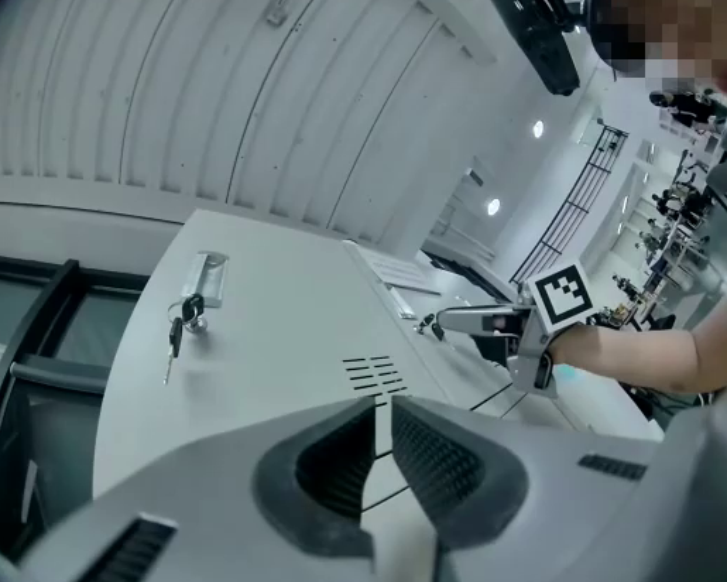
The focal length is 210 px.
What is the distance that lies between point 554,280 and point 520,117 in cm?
607.6

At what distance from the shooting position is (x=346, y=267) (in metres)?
0.41

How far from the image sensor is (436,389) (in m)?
0.24

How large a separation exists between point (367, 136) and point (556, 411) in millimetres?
1689

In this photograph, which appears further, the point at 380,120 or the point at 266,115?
the point at 380,120

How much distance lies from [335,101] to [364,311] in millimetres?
1443

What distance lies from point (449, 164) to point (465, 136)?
14.02 inches

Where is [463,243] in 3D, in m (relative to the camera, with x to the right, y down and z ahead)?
(2.738, -1.325, 5.412)

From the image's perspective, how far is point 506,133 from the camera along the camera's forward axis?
3.56 metres

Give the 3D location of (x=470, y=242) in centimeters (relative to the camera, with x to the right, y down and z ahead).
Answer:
(298.4, -139.1, 545.5)

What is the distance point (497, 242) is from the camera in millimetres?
5620

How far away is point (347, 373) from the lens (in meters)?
0.21

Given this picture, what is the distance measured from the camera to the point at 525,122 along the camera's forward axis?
3.44 metres

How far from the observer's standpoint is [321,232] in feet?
5.13

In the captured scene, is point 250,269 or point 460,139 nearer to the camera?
point 250,269

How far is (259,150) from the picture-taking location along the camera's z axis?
1.12 meters

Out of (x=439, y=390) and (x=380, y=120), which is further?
(x=380, y=120)

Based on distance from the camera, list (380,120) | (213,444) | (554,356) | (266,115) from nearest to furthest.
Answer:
(213,444), (554,356), (266,115), (380,120)

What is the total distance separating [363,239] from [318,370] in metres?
1.71

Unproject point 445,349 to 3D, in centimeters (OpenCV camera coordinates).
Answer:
(13.0, 9.5, 31.9)

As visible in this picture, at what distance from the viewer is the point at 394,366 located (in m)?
0.24

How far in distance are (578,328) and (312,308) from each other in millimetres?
338

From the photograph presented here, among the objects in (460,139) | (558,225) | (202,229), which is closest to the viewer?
(202,229)
